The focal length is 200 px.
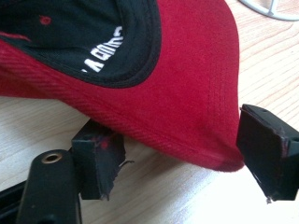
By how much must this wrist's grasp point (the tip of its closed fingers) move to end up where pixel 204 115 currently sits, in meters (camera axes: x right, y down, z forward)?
(0.020, 0.000, 0.026)

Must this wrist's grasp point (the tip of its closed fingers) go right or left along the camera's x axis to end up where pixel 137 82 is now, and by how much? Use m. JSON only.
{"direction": "left", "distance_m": 0.025}

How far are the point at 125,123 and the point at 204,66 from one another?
0.372 ft

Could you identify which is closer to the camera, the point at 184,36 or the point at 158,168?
the point at 158,168

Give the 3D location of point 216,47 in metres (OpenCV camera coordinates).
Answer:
(0.059, -0.057, 0.174)

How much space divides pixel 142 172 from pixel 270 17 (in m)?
0.204

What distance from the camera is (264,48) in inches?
7.38

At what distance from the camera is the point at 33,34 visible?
14.5cm

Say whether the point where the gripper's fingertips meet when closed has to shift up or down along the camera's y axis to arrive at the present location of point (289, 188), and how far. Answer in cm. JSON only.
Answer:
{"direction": "down", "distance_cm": 2.5}

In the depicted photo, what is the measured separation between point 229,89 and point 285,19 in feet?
0.395

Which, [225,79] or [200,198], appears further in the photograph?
[225,79]

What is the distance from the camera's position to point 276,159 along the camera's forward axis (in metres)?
0.069

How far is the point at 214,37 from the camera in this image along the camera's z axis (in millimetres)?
178

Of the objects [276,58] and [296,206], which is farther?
[276,58]

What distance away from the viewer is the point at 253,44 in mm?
188

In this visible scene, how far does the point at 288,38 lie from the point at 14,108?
0.249 metres

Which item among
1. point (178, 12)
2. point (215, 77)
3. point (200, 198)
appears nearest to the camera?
point (200, 198)

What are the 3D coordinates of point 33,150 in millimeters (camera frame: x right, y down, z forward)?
(-73, 25, 133)

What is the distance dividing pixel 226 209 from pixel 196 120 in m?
0.063

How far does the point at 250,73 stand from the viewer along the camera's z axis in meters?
0.175

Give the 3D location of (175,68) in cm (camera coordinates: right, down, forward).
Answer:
(2.0, -3.4, 15.7)

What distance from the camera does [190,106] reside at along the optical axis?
0.449ft

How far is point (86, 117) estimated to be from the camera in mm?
144

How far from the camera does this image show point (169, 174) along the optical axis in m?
0.136

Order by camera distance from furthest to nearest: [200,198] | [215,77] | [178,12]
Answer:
1. [178,12]
2. [215,77]
3. [200,198]

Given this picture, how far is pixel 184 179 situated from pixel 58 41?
0.130 metres

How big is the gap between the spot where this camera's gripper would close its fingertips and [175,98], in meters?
0.030
